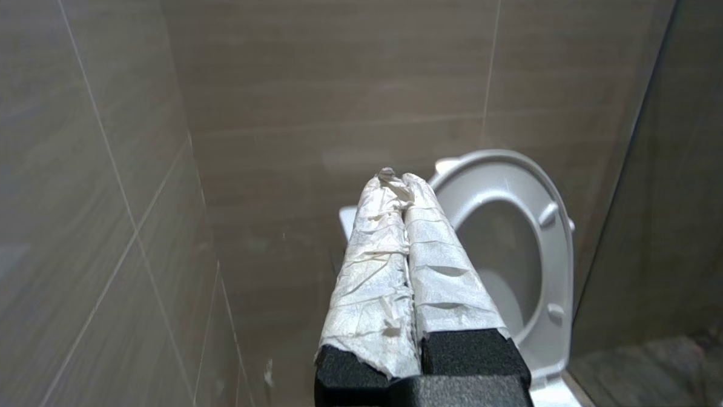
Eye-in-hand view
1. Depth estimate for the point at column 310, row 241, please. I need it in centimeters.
95.3cm
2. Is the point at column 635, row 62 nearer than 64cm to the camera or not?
No
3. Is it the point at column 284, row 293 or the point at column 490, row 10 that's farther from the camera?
The point at column 284, row 293
